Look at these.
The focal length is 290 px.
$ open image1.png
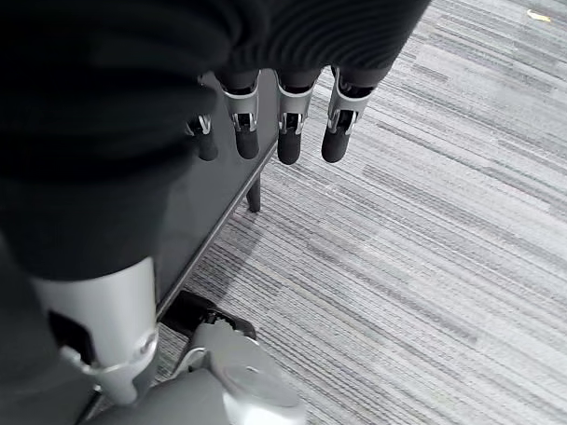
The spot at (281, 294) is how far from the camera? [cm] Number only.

54.2

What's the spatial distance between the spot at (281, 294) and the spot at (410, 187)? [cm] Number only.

34.9

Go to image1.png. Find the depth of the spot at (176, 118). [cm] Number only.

5.8

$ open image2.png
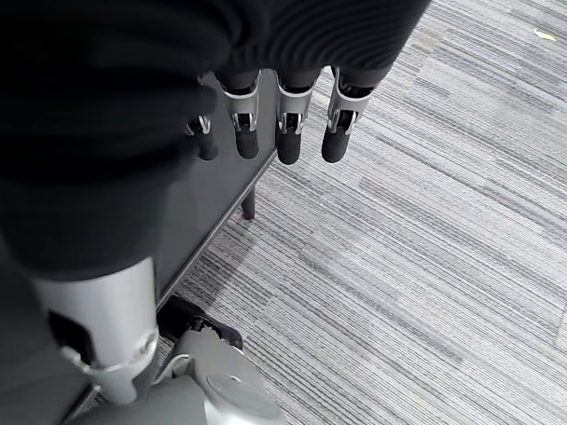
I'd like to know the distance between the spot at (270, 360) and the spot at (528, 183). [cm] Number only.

65.1

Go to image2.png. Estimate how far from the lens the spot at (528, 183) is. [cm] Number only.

66.5

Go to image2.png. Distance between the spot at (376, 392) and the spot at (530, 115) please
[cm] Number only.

71.5

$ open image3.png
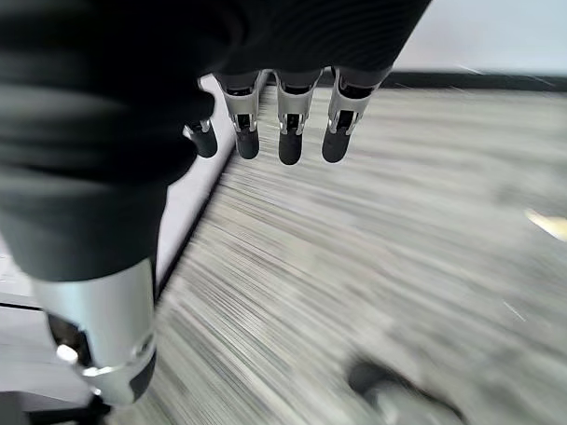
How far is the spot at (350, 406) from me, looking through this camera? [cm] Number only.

54.9

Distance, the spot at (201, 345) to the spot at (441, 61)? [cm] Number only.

86.8

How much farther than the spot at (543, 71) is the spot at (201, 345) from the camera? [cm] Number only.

20.4

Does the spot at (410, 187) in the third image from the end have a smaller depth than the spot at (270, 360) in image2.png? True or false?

False

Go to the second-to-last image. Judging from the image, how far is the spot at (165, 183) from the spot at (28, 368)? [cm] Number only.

18.7

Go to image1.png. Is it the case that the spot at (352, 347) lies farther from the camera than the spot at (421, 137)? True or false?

False

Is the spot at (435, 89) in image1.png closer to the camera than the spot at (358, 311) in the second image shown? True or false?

False

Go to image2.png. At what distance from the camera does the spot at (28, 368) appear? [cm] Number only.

16.2

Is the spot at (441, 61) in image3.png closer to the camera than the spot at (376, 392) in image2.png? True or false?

False

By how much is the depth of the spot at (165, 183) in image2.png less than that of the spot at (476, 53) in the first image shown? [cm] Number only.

71.1

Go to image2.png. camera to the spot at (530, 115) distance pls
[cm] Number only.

73.0

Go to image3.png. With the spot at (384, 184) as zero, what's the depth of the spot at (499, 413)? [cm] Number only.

-23.2

